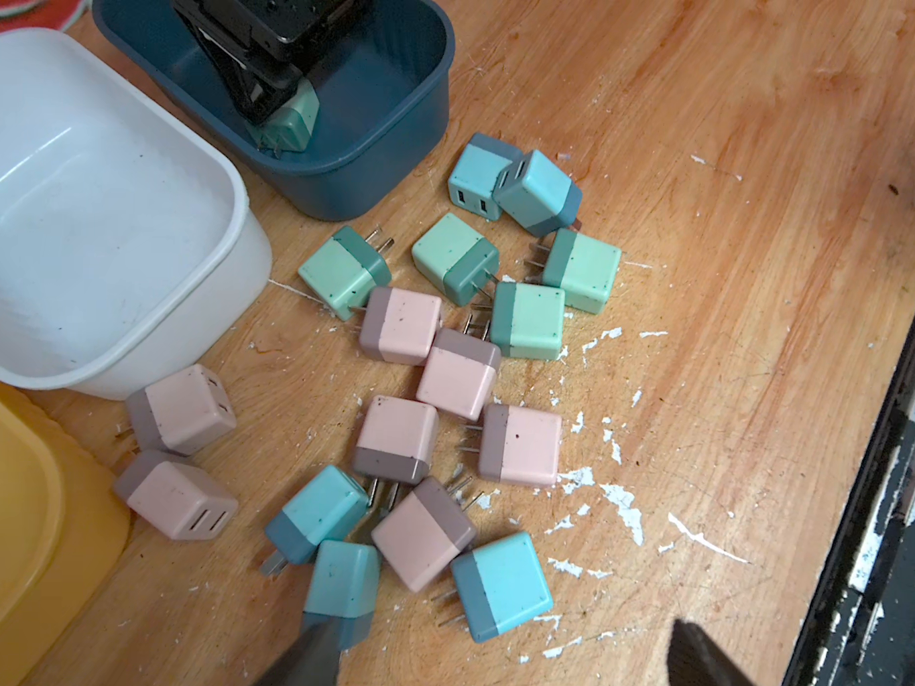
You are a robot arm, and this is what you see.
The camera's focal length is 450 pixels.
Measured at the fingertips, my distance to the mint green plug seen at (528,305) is 8 inches.
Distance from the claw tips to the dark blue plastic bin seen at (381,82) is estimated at 16 inches.
